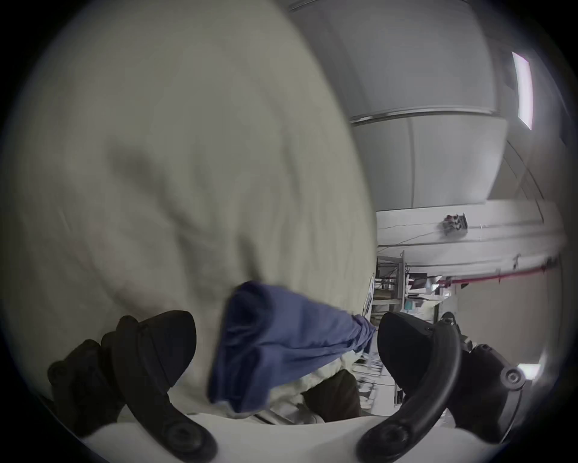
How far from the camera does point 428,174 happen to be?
1.260 meters

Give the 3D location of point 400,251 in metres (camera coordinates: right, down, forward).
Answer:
(1.662, 0.285, 2.204)

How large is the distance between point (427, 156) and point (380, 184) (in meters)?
0.589

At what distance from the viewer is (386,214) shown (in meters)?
2.563

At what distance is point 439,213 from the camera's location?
202.8 cm

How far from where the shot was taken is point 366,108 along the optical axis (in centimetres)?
99.7

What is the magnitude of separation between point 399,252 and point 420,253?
36.1cm

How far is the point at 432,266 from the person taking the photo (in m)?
2.115

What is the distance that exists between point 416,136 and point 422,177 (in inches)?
19.18

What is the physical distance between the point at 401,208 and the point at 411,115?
1.179 m

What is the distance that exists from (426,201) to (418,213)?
33.69 inches

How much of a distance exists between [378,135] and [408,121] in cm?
29.1

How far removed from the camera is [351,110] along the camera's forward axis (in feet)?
3.456

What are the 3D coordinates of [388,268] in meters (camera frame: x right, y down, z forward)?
(1.571, 0.579, 2.384)

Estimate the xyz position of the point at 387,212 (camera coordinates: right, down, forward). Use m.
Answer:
(1.659, -0.340, 2.575)

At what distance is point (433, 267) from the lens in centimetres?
209.9

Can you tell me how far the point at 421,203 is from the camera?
63.03 inches

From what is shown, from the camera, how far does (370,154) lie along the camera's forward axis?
1.339 meters
